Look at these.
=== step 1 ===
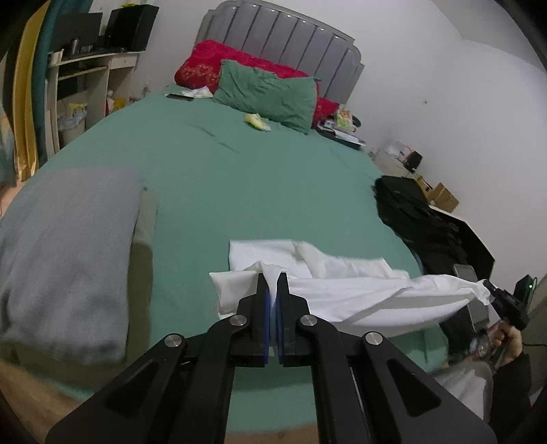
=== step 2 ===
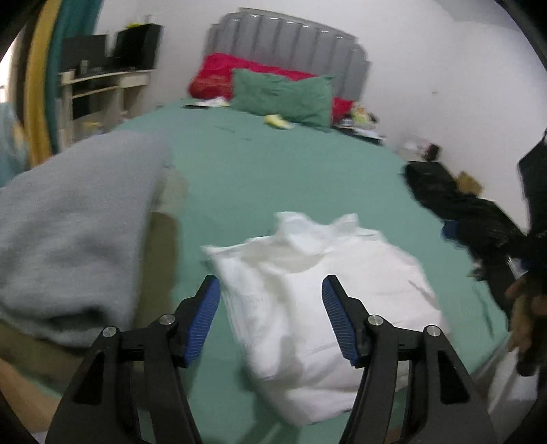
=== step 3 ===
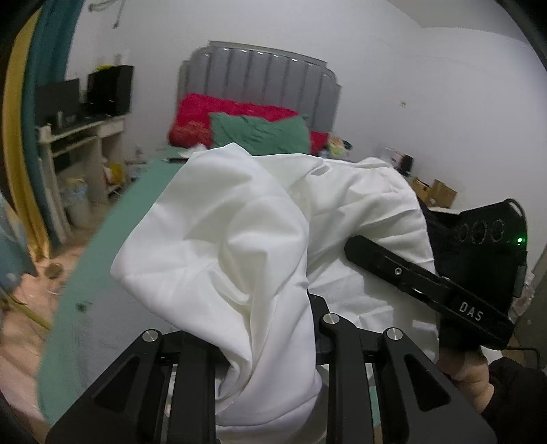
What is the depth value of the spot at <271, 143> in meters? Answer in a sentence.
From the viewpoint of this photo, the spot at <271, 143> is 1.160 m away.
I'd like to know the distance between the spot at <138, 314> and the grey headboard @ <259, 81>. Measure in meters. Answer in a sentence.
The real-world distance between the spot at <138, 314> and the grey headboard @ <259, 81> is approximately 1.765 m.
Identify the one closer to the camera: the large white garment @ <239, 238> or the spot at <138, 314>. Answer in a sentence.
Of the spot at <138, 314> and the large white garment @ <239, 238>, the one nearer the lens is the large white garment @ <239, 238>.
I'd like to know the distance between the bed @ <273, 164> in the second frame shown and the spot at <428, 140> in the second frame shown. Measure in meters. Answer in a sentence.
The distance from the bed @ <273, 164> in the second frame shown to the spot at <428, 140> in the second frame shown is 2.397 m.
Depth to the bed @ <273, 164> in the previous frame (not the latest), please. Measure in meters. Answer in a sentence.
The range from the camera to the bed @ <273, 164> in the previous frame (not the latest) is 0.510 m.
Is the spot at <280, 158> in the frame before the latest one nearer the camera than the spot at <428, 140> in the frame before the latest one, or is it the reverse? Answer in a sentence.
Of the spot at <280, 158> in the frame before the latest one and the spot at <428, 140> in the frame before the latest one, the one in front from the camera's view is the spot at <280, 158> in the frame before the latest one.
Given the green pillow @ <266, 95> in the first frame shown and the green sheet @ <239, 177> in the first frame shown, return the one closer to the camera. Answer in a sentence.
When the green pillow @ <266, 95> in the first frame shown and the green sheet @ <239, 177> in the first frame shown are compared by distance to the camera, the closer is the green sheet.
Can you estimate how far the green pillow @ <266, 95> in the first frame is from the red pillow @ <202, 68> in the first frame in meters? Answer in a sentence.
Between the red pillow @ <202, 68> in the first frame and the green pillow @ <266, 95> in the first frame, the distance is 0.502 m.
